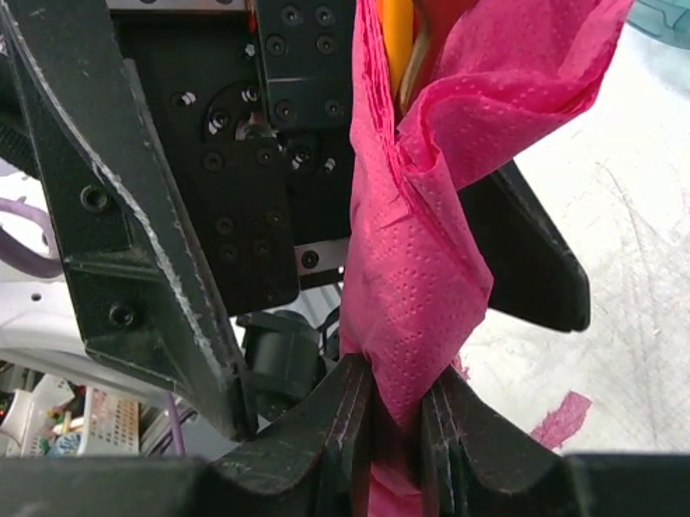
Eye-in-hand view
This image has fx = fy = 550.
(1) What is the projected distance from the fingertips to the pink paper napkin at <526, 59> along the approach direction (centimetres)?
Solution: 1.0 centimetres.
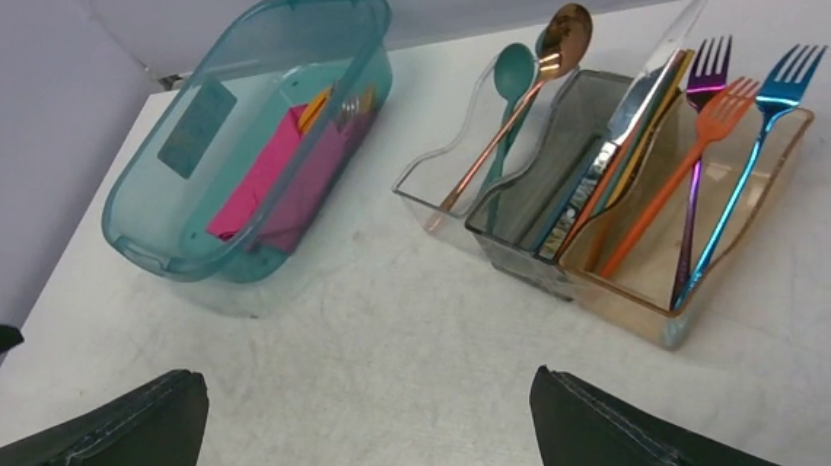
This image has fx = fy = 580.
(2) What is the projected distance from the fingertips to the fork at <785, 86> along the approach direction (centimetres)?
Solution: 25.0 centimetres.
